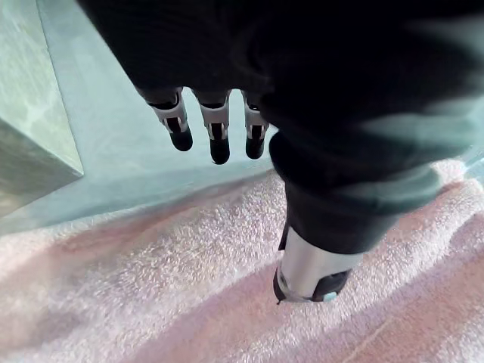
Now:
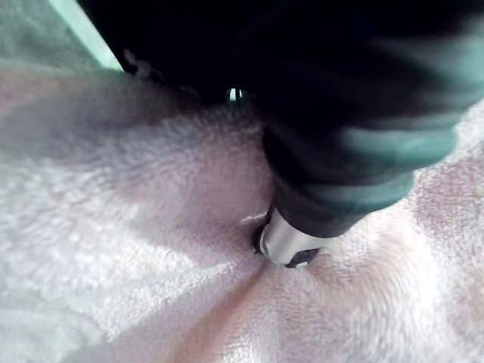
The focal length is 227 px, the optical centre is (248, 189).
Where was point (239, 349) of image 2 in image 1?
out of view
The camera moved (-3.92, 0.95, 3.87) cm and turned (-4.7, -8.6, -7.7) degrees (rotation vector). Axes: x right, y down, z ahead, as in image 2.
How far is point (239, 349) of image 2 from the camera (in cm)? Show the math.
Match in image 1: out of view, so can't triangulate
Depth by eye: about 9.3 cm
